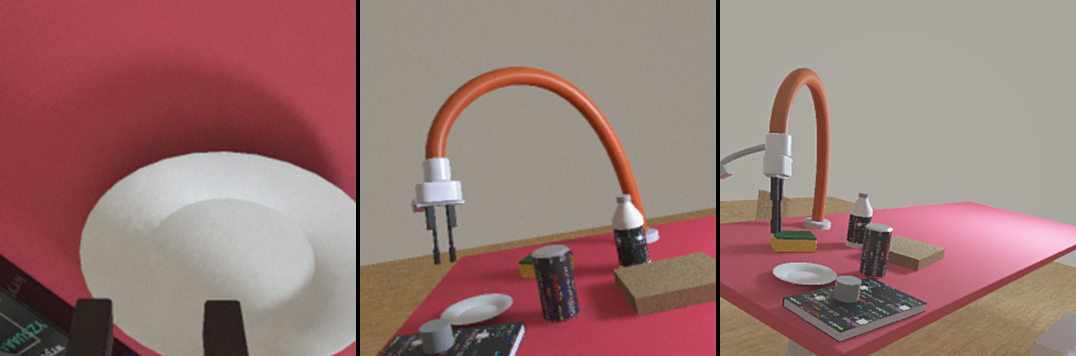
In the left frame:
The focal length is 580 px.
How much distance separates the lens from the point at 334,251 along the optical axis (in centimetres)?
25.3

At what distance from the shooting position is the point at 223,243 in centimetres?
26.8

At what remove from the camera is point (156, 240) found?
0.273 meters

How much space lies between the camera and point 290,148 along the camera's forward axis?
23.7cm

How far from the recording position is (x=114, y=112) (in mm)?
239

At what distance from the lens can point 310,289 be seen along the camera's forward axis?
27.6 centimetres

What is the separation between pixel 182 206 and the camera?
257mm

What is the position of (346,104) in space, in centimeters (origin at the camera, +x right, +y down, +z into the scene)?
(6.5, -2.8, 22.1)

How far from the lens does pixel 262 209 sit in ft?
0.828

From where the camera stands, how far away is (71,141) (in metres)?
0.251

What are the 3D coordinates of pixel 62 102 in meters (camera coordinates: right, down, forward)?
(-0.048, -0.031, 0.240)
